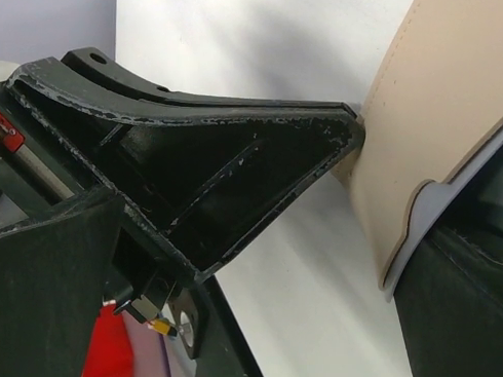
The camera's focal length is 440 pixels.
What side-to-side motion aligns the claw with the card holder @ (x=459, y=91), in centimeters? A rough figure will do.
5 cm to the right
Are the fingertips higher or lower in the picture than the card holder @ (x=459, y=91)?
lower
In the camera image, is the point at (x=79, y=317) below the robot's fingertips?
yes
